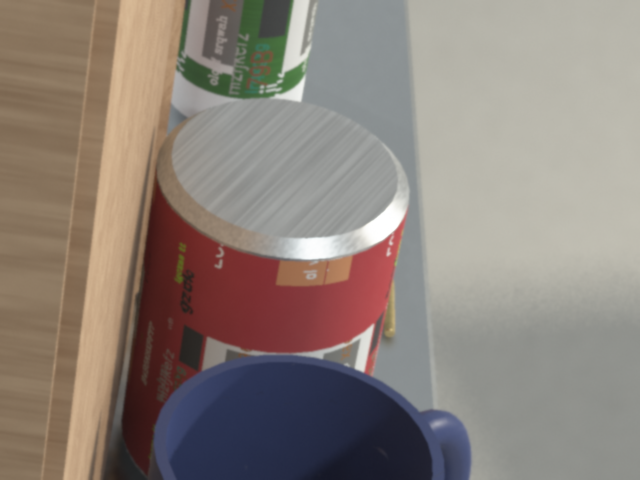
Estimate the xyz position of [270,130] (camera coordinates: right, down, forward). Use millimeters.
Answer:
(-15, -32, 797)

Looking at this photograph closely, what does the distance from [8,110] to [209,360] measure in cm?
33.0

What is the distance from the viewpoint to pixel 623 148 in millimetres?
2477

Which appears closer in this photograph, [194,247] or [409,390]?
[194,247]

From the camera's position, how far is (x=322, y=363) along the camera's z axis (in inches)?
28.09

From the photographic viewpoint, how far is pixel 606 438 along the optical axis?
216.5 cm

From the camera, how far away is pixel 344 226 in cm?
76.7

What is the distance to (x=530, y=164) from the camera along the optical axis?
243.7 cm

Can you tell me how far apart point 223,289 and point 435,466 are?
0.353ft

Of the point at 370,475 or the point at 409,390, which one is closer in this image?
the point at 370,475

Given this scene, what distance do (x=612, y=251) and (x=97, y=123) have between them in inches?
75.21

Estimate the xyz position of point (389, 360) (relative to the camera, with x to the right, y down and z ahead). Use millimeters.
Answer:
(23, 40, 894)

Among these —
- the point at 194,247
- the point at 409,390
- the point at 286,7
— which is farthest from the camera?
the point at 286,7

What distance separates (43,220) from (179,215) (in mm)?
291

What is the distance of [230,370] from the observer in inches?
27.83

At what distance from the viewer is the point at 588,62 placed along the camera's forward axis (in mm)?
2578

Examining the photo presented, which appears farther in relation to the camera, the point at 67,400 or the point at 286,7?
the point at 286,7

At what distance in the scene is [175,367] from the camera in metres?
0.796

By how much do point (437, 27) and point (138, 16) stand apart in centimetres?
205.7

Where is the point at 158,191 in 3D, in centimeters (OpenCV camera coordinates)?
(-4.6, -1.4, 77.8)

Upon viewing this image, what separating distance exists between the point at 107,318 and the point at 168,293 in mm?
148

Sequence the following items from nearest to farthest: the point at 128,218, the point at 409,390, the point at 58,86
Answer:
the point at 58,86 → the point at 128,218 → the point at 409,390

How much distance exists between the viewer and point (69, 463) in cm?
53.9
